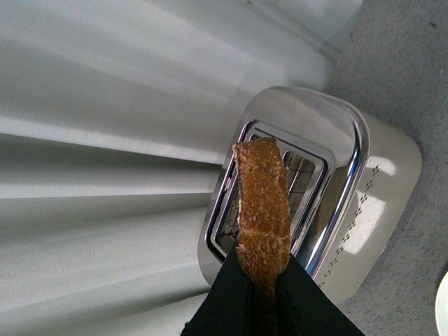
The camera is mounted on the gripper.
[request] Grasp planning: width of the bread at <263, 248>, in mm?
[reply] 14 mm
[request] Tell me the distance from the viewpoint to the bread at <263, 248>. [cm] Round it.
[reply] 8 cm
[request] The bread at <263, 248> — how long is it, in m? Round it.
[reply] 0.05 m
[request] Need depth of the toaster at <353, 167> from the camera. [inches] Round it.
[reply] 9 in
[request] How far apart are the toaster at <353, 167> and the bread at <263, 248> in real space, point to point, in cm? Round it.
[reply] 17 cm
